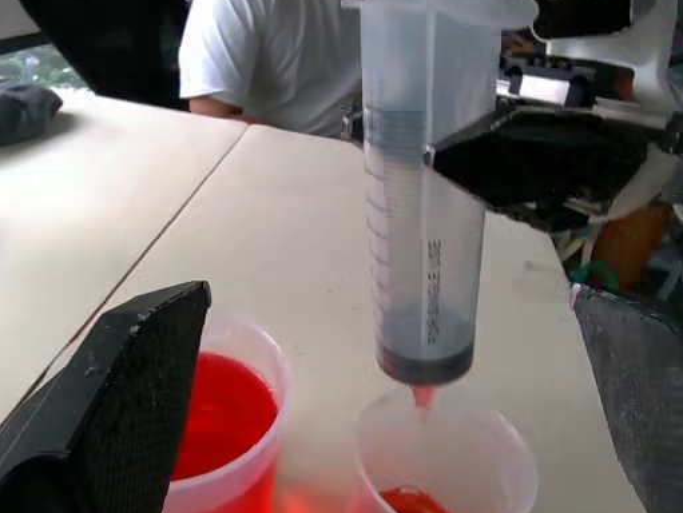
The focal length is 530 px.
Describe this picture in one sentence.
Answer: A large clear syringe is held upright over a plastic cup with a little red liquid in it, next to a fuller cup of red liquid on a pale table, with a person in a white shirt behind.
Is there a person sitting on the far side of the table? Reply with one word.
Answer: Yes
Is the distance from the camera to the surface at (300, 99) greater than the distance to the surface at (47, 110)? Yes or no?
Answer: yes
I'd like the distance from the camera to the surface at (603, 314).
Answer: That's 0.087 m.
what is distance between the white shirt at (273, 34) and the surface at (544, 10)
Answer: It's about 0.824 m.
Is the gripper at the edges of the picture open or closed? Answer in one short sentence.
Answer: The gripper is open, with its two dark fingers far apart.
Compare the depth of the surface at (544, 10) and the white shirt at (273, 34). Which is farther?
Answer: The more distant is the white shirt at (273, 34).
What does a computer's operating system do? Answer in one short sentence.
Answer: It manages the computer's hardware and lets other programs run.
